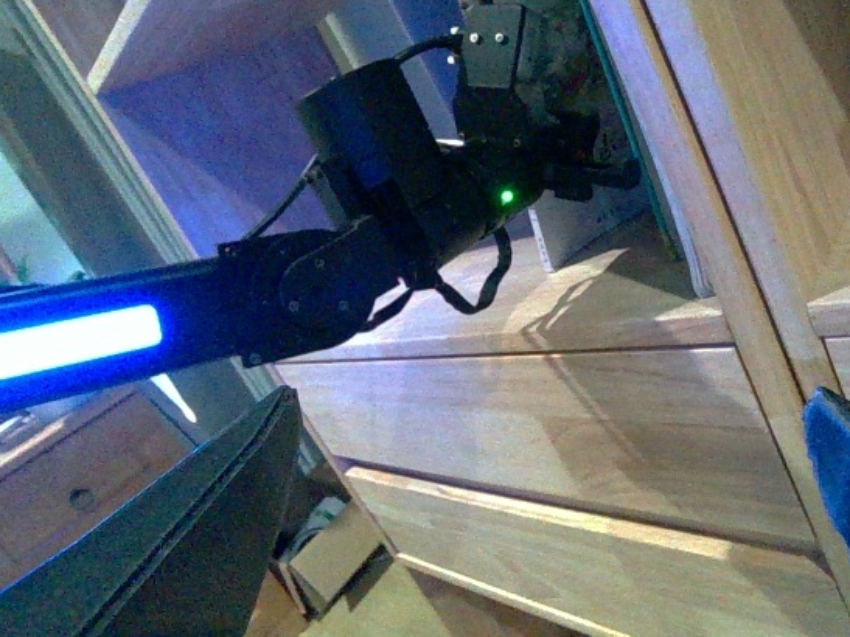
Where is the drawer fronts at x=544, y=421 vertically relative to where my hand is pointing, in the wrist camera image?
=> 241 millimetres down.
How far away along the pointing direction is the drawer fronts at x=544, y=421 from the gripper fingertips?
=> Something like 249 millimetres.
